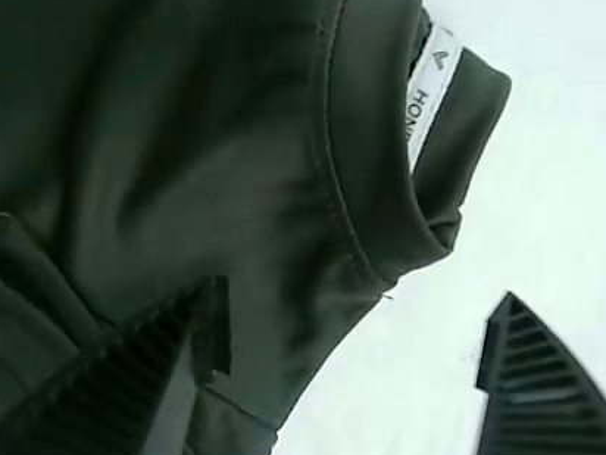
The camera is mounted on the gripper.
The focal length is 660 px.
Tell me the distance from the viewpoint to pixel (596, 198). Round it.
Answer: 22 cm
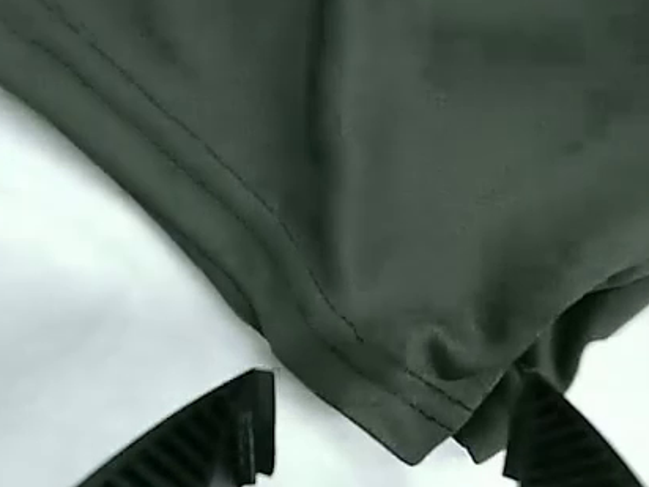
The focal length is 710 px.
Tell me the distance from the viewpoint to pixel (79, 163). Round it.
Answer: 16 cm
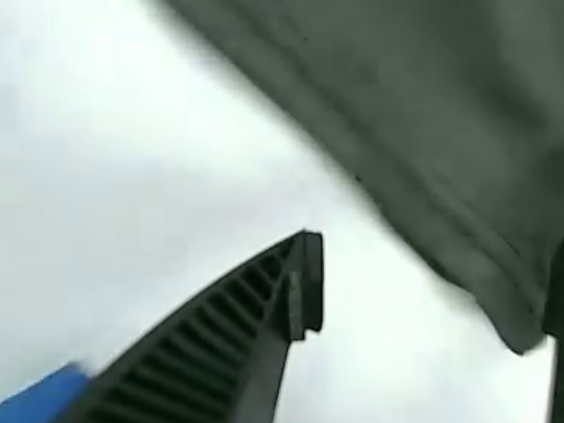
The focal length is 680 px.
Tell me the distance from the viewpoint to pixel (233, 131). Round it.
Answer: 19 cm
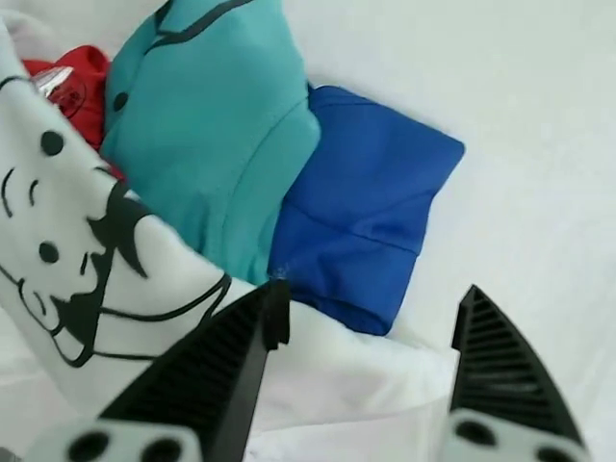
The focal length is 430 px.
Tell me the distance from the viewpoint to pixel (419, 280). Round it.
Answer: 23 cm
